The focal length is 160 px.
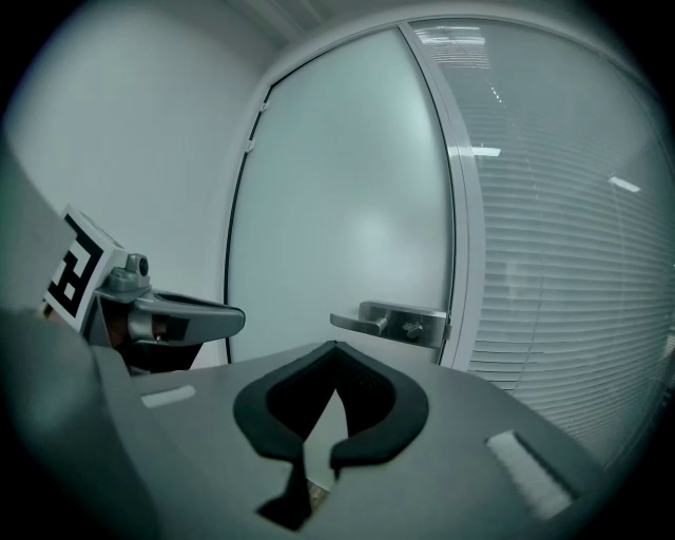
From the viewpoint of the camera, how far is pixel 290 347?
1.481 ft

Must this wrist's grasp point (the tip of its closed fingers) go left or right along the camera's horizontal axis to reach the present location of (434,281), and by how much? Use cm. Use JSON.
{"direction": "right", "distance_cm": 19.3}

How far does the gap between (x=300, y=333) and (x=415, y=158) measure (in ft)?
1.777

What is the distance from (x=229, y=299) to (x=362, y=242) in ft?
2.095

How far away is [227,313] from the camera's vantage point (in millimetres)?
121

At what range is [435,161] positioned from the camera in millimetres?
276

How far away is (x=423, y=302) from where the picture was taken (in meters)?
0.289

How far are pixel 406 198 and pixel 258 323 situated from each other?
59.7cm

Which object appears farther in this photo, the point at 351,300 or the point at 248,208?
the point at 248,208

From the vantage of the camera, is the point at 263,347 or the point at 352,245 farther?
the point at 263,347

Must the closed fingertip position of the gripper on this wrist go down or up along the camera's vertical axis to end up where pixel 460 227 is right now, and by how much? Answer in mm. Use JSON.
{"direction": "up", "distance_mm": 123}

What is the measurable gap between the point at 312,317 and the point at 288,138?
65.6 centimetres

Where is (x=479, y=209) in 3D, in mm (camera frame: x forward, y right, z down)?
(218, 251, -102)

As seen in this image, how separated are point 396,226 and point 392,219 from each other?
0.016 m

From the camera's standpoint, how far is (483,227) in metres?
0.215

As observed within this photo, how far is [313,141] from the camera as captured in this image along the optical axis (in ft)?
1.450

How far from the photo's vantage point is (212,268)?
64.8cm

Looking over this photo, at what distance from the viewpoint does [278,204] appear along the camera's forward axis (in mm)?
500

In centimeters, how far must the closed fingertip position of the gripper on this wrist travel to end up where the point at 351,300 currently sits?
26.3

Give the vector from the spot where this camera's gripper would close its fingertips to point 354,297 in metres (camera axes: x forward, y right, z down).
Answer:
(0.255, 0.046, 0.020)

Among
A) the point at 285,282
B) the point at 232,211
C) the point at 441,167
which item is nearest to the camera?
the point at 441,167

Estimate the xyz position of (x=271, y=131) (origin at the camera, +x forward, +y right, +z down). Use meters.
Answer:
(0.576, -0.310, -0.632)

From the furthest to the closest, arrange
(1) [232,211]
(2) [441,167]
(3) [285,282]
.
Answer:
(1) [232,211] → (3) [285,282] → (2) [441,167]

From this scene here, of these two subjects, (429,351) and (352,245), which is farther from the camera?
(352,245)

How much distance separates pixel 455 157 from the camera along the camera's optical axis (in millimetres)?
234

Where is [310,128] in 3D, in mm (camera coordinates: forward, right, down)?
(452, -97, -490)

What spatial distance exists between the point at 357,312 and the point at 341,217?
0.765 feet
